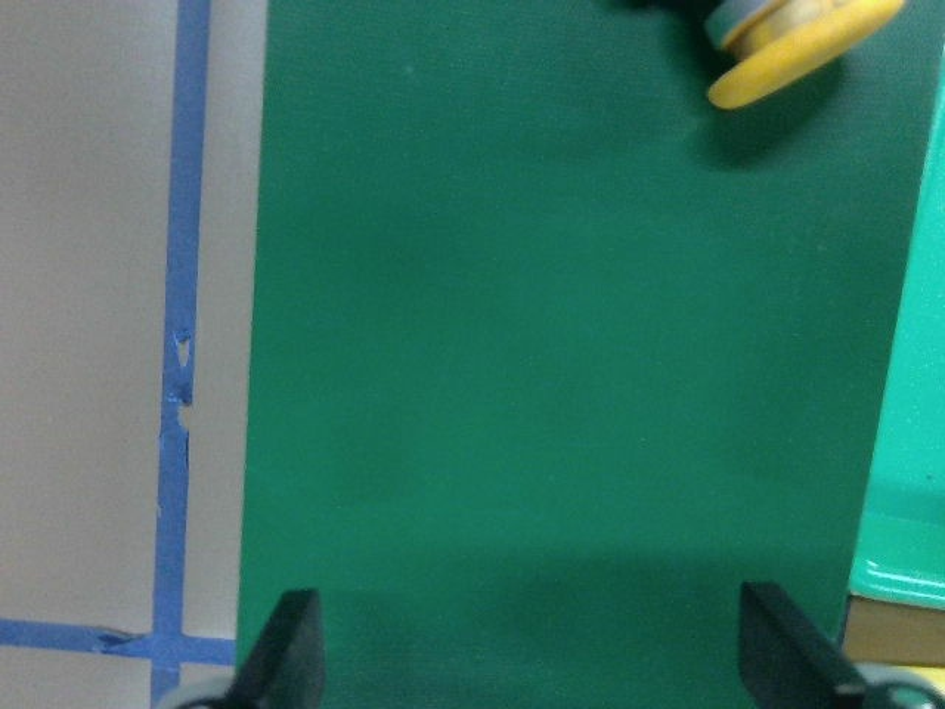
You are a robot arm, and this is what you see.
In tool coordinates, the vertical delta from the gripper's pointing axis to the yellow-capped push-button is 5 inches up.
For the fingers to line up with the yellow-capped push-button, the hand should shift 2 inches to the right.
